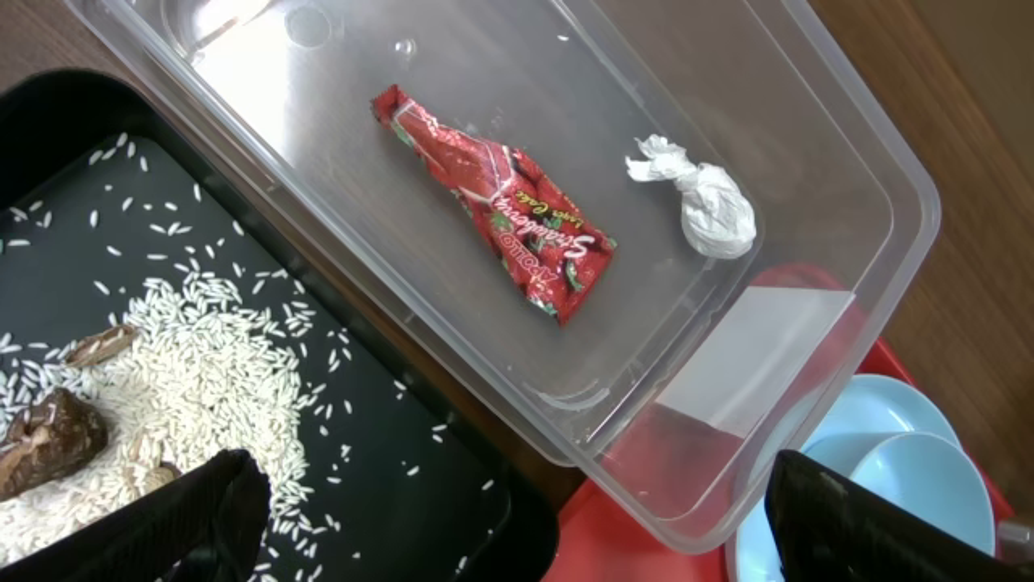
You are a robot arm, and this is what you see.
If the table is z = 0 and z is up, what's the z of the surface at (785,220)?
0.030 metres
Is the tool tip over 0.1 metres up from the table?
Yep
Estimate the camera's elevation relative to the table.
0.253 metres
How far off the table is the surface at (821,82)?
0.093 metres
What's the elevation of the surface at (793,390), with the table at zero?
0.092 metres
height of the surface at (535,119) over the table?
0.000 metres
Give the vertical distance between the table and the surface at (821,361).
0.096 metres
